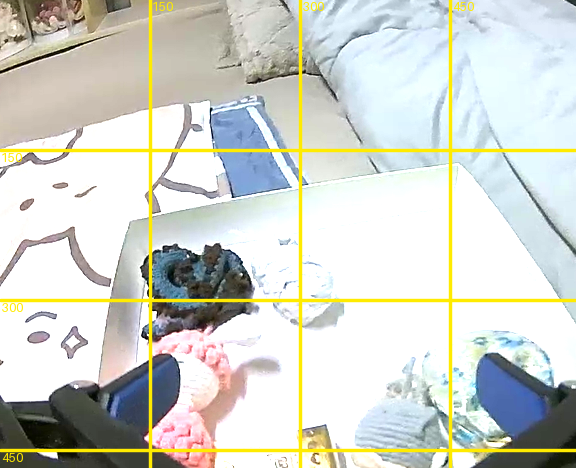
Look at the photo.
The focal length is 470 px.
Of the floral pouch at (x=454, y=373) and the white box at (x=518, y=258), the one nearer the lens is the floral pouch.
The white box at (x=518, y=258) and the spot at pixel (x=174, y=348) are 0.26 meters apart.
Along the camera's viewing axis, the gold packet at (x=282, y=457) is 0.25 meters out.
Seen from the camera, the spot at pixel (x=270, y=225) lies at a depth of 0.43 meters.
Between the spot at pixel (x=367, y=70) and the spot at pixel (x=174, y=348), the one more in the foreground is the spot at pixel (x=174, y=348).
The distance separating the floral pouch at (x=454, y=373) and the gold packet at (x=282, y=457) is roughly 0.12 meters.
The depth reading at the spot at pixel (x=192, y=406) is 0.28 meters.
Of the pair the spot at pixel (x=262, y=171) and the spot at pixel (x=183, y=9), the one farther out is the spot at pixel (x=183, y=9).
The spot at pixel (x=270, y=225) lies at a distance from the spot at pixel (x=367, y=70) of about 0.26 meters.
